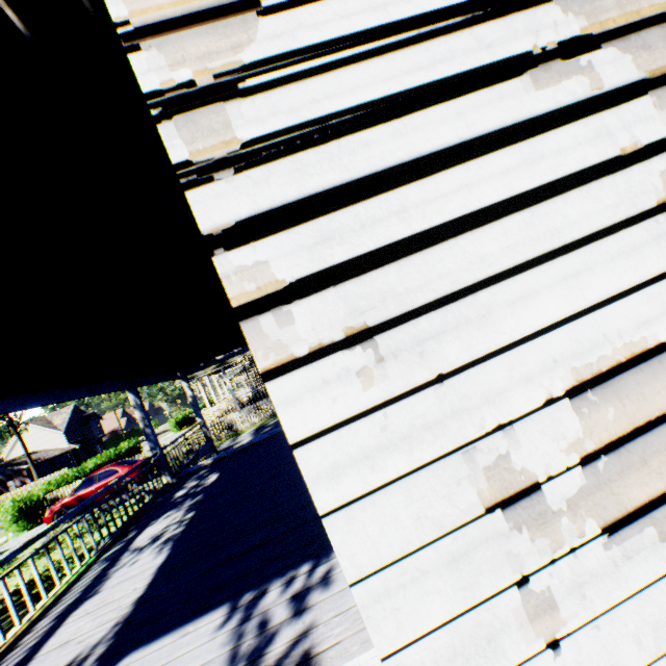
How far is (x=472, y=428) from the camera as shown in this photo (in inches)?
43.6

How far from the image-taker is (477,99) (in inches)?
47.1

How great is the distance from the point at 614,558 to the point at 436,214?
1.32m

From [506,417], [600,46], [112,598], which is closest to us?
[506,417]

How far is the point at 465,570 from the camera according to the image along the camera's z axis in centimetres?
107

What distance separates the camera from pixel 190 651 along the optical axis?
3057mm

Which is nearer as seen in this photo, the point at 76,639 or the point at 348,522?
the point at 348,522

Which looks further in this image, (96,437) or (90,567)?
(96,437)

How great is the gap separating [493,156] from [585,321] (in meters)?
0.67

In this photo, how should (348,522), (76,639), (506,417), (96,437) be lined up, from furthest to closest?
1. (96,437)
2. (76,639)
3. (506,417)
4. (348,522)

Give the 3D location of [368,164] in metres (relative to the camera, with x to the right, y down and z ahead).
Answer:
(0.12, -0.57, 1.13)

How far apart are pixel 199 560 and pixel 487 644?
16.0 ft

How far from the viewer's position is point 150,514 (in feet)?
26.0

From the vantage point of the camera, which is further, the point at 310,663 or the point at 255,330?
the point at 310,663

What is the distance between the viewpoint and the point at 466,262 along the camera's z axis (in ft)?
3.76

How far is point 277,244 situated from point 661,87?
1610 millimetres

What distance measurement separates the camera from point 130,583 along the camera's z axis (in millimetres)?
4883

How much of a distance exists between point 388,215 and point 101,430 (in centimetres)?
8573

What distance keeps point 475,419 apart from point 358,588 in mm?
642

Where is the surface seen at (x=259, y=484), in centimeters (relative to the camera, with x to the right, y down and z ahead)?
(-150, 309, 679)

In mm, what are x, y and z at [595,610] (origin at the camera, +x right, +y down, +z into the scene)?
(878, 926, 1112)

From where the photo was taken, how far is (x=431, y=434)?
109 centimetres

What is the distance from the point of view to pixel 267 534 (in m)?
4.61
